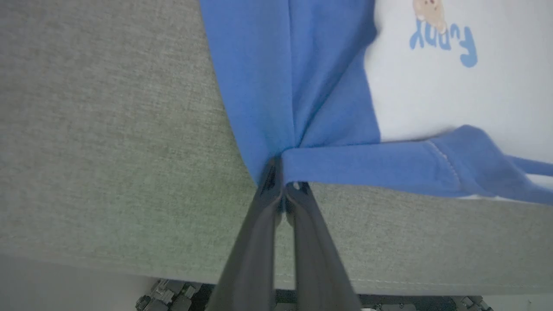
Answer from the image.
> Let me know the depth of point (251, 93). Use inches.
4.0 inches.
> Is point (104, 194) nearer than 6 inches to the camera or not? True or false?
True.
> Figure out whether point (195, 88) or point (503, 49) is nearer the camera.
Point (195, 88).
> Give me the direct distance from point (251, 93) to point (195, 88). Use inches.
1.1 inches.
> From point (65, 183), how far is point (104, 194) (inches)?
0.7 inches.
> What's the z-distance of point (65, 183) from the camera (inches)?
3.7 inches.
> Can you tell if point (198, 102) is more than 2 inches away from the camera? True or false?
True.
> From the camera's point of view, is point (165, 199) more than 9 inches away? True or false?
False.
